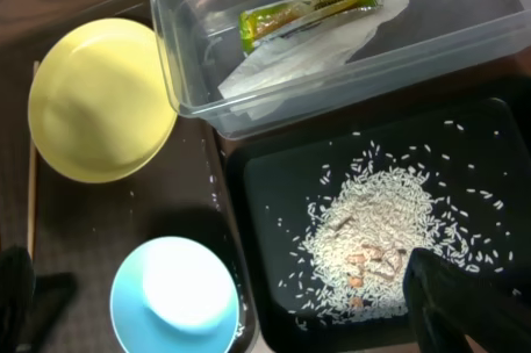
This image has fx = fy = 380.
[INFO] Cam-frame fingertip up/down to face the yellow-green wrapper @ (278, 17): up
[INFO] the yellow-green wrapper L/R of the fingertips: right
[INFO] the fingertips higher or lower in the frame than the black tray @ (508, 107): lower
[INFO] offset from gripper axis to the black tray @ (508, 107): right by 260 millimeters; down by 38 millimeters
